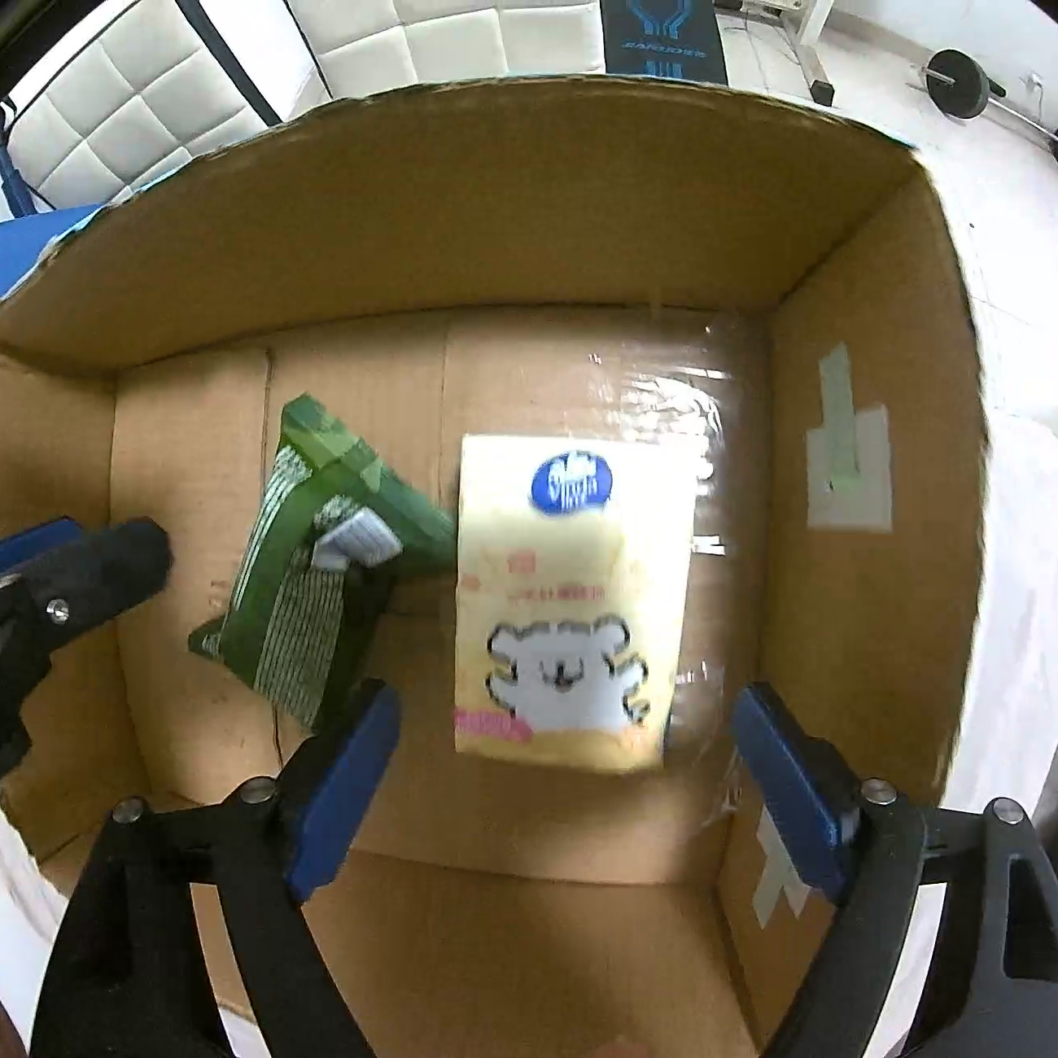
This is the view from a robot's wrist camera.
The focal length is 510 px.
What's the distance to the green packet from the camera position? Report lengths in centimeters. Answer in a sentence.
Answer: From the viewpoint of this photo, the green packet is 12.6cm away.
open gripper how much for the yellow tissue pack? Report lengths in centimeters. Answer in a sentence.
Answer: From the image, the width of the yellow tissue pack is estimated at 4.9cm.
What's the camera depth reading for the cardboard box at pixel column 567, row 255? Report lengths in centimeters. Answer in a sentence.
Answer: The depth of the cardboard box at pixel column 567, row 255 is 10.9cm.
